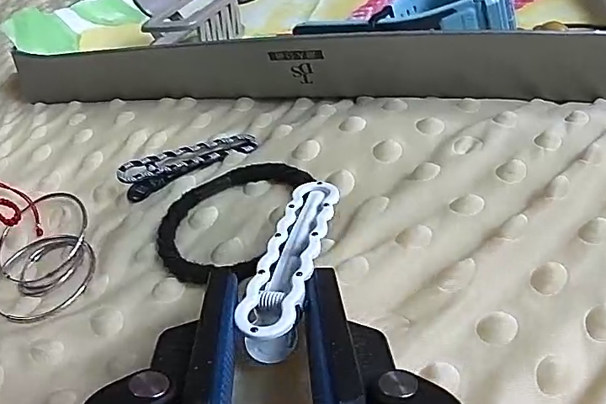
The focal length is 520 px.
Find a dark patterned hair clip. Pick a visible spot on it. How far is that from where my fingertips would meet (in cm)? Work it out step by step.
Where the fingertips would meet: pixel (267, 295), depth ≈ 12.9 cm
Dark patterned hair clip: pixel (187, 162), depth ≈ 20.5 cm
Ahead = object depth - fingertip depth = 20.5 - 12.9 = 7.6 cm
Right of the fingertips ≈ -3.1 cm
Down from the fingertips ≈ -3.3 cm
Straight-line distance = sqrt(ahead^2 + right^2 + down^2) = sqrt(7.6^2 + (-3.1)^2 + (-3.3)^2) = 8.8 cm
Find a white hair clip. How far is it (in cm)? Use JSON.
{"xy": [295, 250], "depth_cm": 12.6}
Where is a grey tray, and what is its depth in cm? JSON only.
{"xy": [342, 77], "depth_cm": 21.8}
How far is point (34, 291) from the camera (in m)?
0.173
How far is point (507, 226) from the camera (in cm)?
13.8
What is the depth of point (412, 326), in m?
0.120
